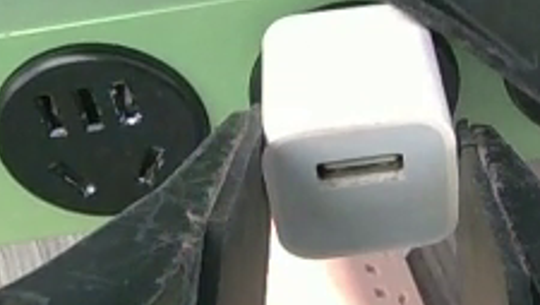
Can you tell whether the white USB charger plug near column 361, row 162 is broader than 60 millimeters?
Answer:
nope
From the camera, how far is the white USB charger plug near column 361, row 162? Use millimeters.
Answer:
133
wondering how long the white USB charger plug near column 361, row 162 is
Use millimeters.
Answer:
38
